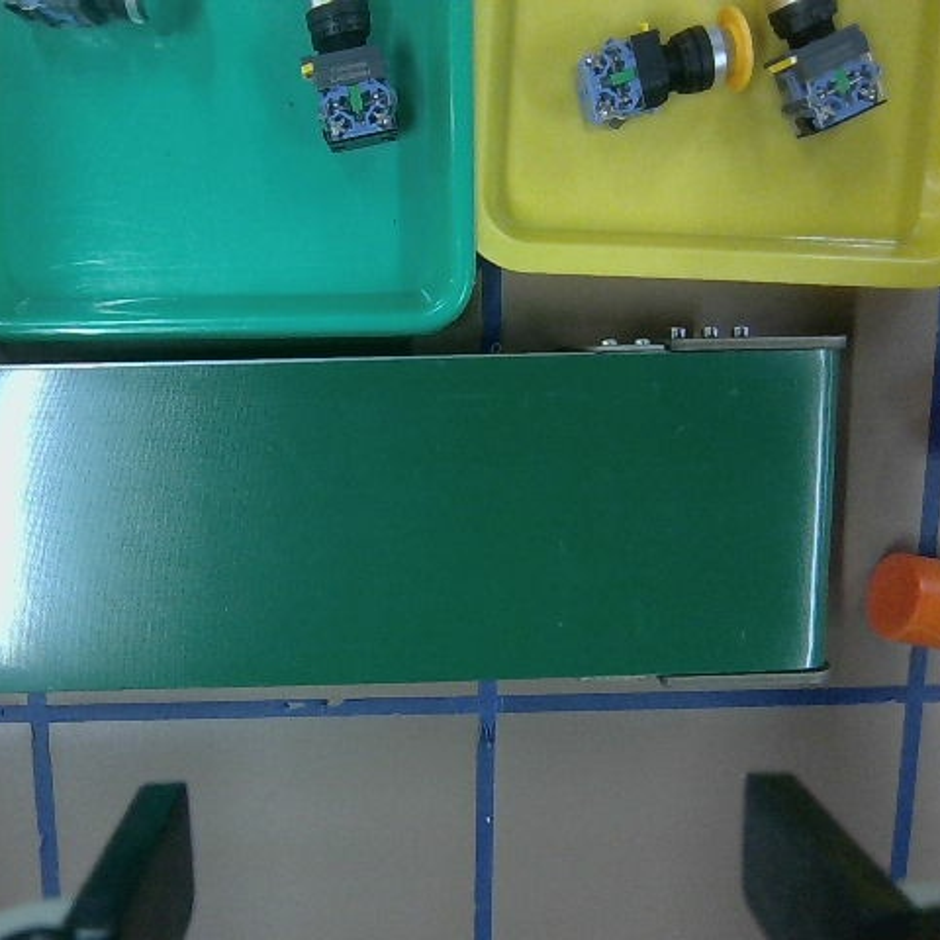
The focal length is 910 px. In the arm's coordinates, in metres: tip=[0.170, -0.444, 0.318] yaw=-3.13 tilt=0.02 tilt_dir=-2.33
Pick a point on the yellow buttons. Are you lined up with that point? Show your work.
Yellow buttons: at (657, 69)
Where the gripper would land: (413, 545)
Gap right in the image ≈ 0.117 m
Gap up in the image ≈ 0.214 m
Image right, in the arm's axes = (cos(yaw), sin(yaw)) = (cos(-3.13), sin(-3.13)) = (-1.000, -0.012)
Image up, in the arm's axes = (-sin(yaw), cos(yaw)) = (0.012, -1.000)
Move = gap right × image right + gap up × image up = 0.117 × (-1.000, -0.012) + 0.214 × (0.012, -1.000) = (-0.114, -0.215) m
Target = tip + move = (0.170, -0.444) + (-0.114, -0.215) = (0.056, -0.659) m
Distance to move = √((-0.114)² + (-0.215)²) = 0.243 m
Lined up (within 0.02 m)? 0.243 ≥ 0.02, so no
